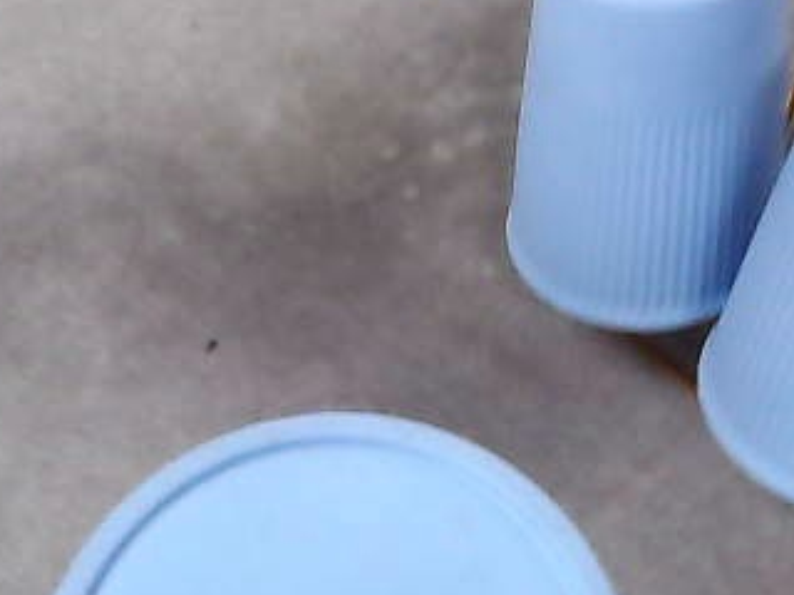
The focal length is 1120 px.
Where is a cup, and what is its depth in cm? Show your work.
Location: (658, 26)
Endpoints: (527, 76), (783, 104)
Apparent size = √((783 - 527)² + (104 - 76)²) = 258 px
Physical size ≈ 6.5 cm
Depth = focal length · physical size / apparent size = 1120 · 6.5 / 258 = 28.2 cm
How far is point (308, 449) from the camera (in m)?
0.115
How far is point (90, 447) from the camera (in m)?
0.389
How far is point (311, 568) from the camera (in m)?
0.108
